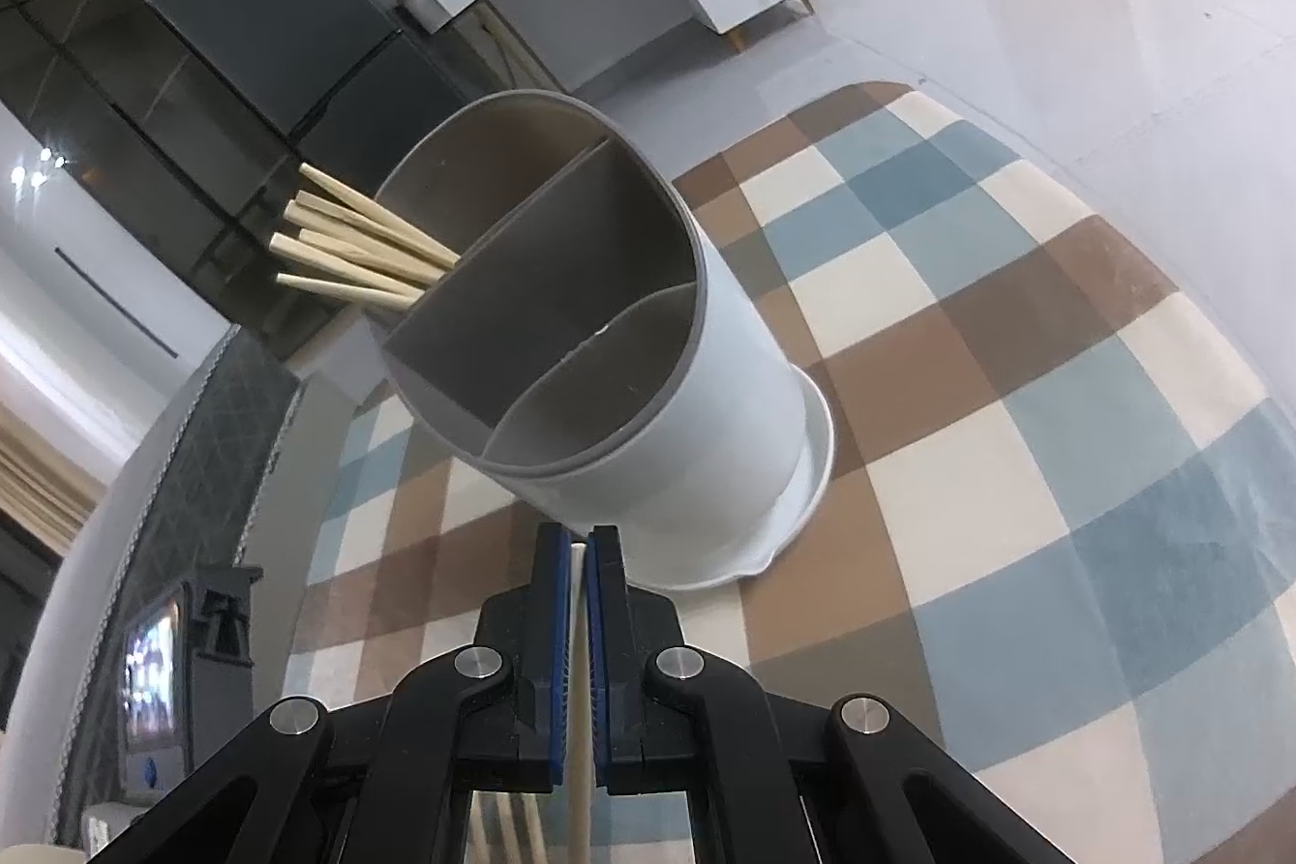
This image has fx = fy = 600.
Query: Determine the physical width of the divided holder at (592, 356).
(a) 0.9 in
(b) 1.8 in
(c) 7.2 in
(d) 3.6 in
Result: d
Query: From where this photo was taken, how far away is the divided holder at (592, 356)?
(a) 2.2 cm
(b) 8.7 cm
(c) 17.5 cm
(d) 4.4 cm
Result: c
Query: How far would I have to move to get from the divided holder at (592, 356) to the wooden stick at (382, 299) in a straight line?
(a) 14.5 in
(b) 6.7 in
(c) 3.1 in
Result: c
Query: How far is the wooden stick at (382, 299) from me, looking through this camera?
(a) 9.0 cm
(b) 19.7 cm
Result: b
